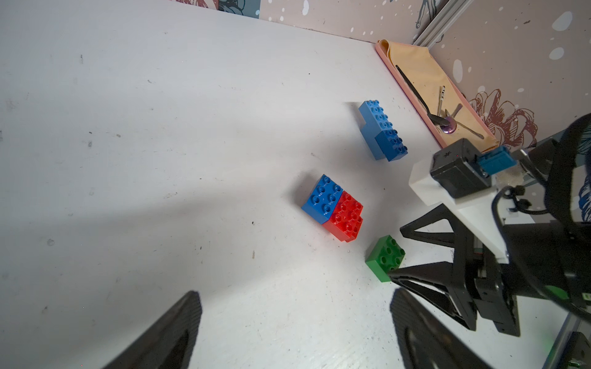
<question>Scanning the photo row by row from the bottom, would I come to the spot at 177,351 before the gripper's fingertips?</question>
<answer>Yep.</answer>
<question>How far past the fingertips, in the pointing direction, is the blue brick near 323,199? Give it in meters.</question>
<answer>0.152 m.</answer>
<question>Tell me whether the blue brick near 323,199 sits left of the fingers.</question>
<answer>Nope.</answer>
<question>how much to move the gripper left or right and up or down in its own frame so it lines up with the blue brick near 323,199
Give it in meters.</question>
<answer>Right: 0.035 m, then down: 0.044 m.</answer>
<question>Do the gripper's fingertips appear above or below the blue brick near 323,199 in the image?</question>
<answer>Below.</answer>
